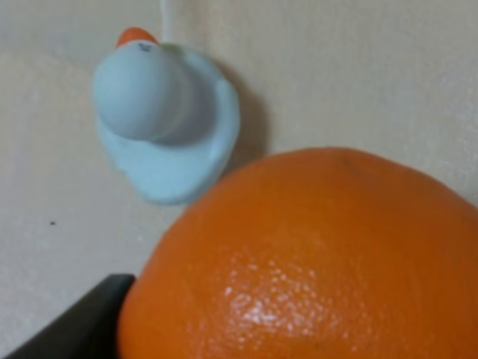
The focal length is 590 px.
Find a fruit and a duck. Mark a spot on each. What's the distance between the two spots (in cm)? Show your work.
Fruit: pixel (330, 273), depth ≈ 7.9 cm
Duck: pixel (166, 105), depth ≈ 16.8 cm
Gap across the image ≈ 5.3 cm
Depth gap = 16.8 - 7.9 = 8.9 cm
Straight-line distance = √(gap across the image² + depth gap²) = √(5.3² + 8.9²) = 10.4 cm
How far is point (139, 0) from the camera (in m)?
0.20
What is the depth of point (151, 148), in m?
0.18
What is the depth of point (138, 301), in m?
0.09
